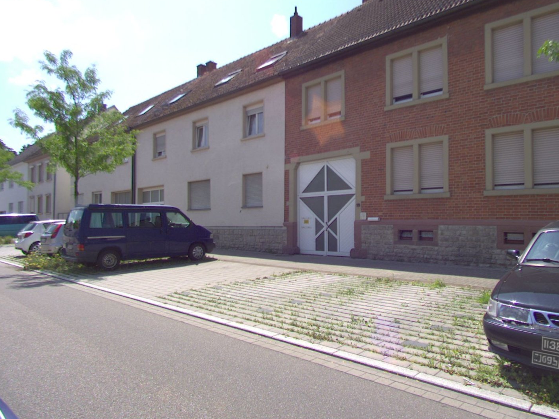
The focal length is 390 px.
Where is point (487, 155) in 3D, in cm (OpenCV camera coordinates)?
(576, -145, 1054)

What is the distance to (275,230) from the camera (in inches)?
648

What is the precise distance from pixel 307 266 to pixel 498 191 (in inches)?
225

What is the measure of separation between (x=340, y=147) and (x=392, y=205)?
3016 mm

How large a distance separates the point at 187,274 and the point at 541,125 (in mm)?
9996

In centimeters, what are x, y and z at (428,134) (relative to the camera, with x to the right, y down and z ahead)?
(457, -224, 1177)

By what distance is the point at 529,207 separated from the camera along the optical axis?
32.1 feet

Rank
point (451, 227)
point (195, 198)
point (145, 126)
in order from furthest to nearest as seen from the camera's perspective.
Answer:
point (145, 126), point (195, 198), point (451, 227)

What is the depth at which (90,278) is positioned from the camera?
1053 cm

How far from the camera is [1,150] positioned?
25747 mm

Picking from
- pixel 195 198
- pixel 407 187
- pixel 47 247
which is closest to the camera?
pixel 407 187

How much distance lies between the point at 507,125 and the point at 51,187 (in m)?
37.7

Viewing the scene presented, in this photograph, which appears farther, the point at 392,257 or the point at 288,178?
the point at 288,178

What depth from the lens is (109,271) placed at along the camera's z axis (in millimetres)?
11777

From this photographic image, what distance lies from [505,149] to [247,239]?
11.0 meters

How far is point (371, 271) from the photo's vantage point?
10144 millimetres

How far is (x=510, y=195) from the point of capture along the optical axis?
33.2 ft

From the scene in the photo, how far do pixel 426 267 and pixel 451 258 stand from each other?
3.50 feet

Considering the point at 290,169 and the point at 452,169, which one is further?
the point at 290,169

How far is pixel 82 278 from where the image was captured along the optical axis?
10705 millimetres

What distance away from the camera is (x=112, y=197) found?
92.2 ft

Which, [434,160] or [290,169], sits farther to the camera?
[290,169]

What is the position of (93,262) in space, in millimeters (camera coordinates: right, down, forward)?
(-5975, 1668, 13177)
